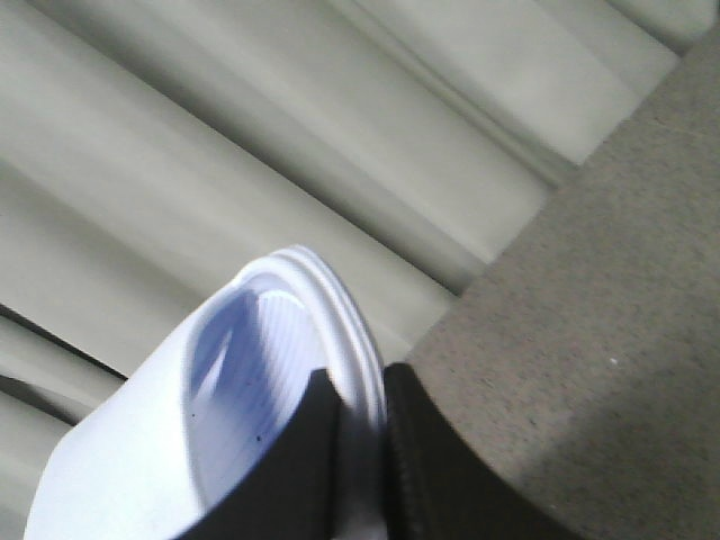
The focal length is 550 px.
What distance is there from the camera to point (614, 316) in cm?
36.0

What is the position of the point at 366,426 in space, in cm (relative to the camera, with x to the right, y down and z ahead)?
(0.0, 2.8, 9.3)

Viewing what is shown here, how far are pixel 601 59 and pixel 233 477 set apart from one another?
462 mm

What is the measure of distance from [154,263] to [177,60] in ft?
0.64

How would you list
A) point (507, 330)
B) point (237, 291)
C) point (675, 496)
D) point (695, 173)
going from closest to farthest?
point (237, 291) < point (675, 496) < point (695, 173) < point (507, 330)

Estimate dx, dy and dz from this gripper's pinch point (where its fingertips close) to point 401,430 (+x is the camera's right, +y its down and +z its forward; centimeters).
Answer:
(0.5, -0.5, -3.1)

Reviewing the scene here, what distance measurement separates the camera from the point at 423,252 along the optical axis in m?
0.54

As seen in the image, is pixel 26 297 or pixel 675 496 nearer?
pixel 675 496

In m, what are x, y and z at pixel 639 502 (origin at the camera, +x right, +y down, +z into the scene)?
(0.134, 0.119, 0.270)

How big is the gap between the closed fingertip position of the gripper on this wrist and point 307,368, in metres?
0.04

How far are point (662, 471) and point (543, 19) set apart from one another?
357 millimetres

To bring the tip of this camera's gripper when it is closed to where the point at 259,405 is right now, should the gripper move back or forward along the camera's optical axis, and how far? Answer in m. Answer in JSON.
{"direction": "forward", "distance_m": 0.051}

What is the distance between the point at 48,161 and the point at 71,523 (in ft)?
1.43

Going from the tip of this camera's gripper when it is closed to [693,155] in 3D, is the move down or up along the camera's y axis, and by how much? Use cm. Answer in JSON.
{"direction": "up", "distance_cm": 10.4}

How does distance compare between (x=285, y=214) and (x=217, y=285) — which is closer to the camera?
(x=285, y=214)

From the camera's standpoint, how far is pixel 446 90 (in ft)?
1.63

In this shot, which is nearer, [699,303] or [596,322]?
[699,303]

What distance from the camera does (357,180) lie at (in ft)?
1.69

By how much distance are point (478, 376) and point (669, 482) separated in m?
0.18

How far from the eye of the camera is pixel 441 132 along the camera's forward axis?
49.4 cm

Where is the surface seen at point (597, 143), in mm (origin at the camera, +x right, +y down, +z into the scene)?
(213, -105, 506)

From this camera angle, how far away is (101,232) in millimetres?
533

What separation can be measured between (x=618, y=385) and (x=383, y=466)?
0.29 meters

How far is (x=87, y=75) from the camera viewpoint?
45.7 centimetres

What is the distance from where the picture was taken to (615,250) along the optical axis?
1.308 ft

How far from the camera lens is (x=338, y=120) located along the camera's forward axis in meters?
0.48

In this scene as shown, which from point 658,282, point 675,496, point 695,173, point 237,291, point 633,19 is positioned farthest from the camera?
point 633,19
